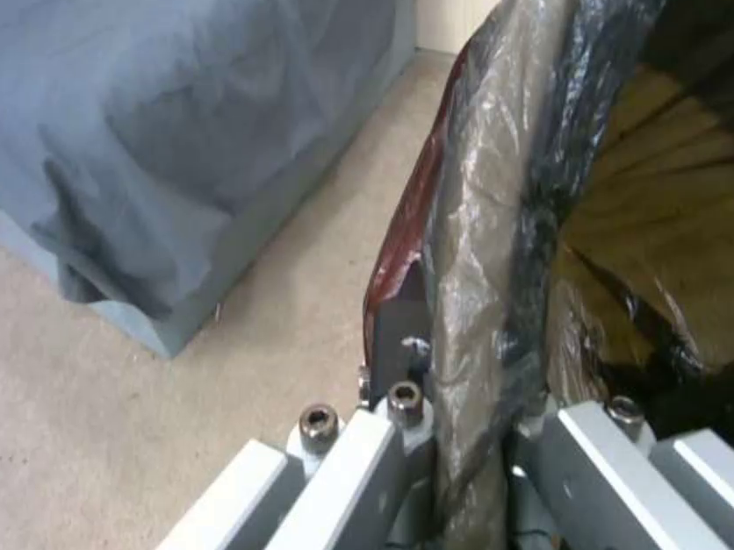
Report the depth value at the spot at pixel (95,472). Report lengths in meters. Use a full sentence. The spot at pixel (95,472) appears at a camera distance of 0.527 meters.
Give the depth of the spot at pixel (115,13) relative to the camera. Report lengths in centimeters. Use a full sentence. The spot at pixel (115,13) sits 52.9 centimeters from the camera.
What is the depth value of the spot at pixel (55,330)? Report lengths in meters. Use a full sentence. The depth of the spot at pixel (55,330) is 0.676 meters.
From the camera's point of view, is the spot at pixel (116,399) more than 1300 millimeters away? no
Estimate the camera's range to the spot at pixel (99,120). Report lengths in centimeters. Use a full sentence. The estimated depth of the spot at pixel (99,120) from the camera is 41.0 centimeters.
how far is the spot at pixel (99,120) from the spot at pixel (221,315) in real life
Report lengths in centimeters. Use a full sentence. The distance of the spot at pixel (221,315) from the spot at pixel (99,120) is about 28.3 centimeters.
